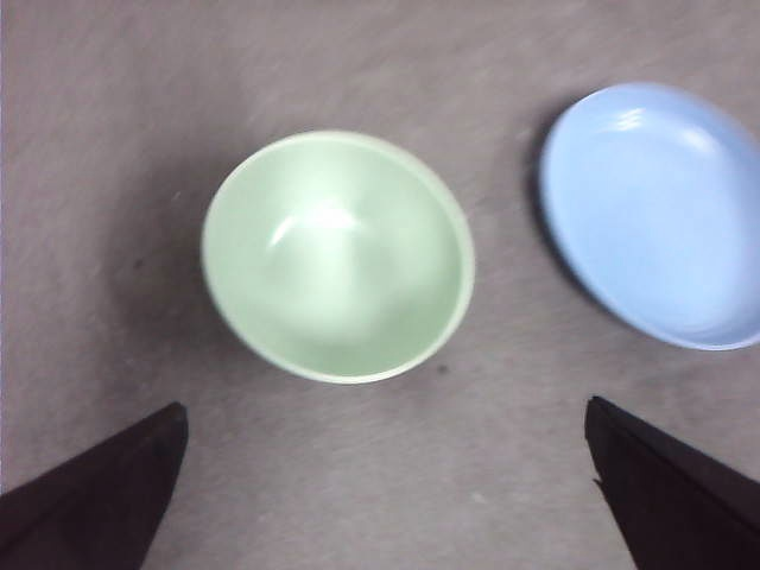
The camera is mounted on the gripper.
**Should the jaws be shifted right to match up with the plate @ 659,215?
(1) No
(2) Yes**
2

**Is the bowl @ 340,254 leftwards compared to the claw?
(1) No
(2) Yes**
2

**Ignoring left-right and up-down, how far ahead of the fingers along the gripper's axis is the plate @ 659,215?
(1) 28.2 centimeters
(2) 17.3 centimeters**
1

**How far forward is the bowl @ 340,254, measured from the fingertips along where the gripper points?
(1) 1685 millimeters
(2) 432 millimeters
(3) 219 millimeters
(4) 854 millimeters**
3

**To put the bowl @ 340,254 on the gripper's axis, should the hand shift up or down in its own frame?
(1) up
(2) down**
2

